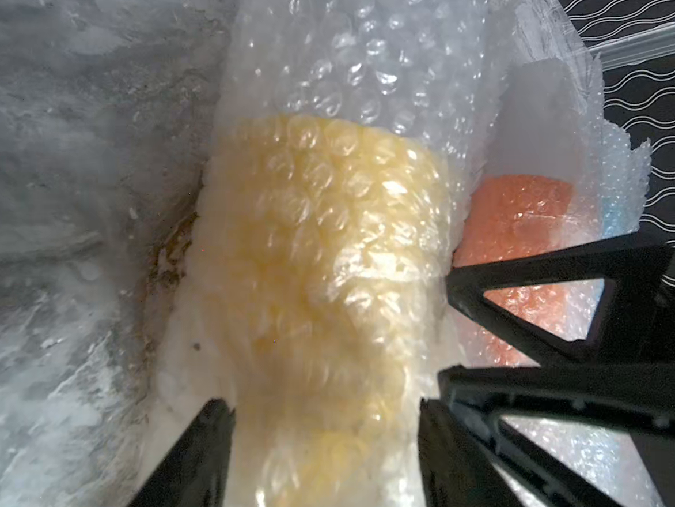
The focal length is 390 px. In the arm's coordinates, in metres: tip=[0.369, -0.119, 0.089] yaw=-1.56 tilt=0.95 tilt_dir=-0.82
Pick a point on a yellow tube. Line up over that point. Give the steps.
Yellow tube: pixel (323, 269)
Spot straight below the gripper: (254, 397)
Offset right in the image ≈ 0.011 m
Offset up in the image ≈ 0.036 m
Image right, in the arm's axes = (cos(yaw), sin(yaw)) = (cos(-1.56), sin(-1.56)) = (0.011, -1.000)
Image up, in the arm's axes = (-sin(yaw), cos(yaw)) = (1.000, 0.011)
Move = offset right * image right + offset up * image up = 0.011 * (0.011, -1.000) + 0.036 * (1.000, 0.011) = (0.036, -0.011) m
Goal = tip + move = (0.369, -0.119) + (0.036, -0.011) = (0.405, -0.130) m
Distance to move = sqrt(0.036^2 + (-0.011)^2) = 0.038 m
Lined up already (within 0.02 m)? 0.038 >= 0.02, so no
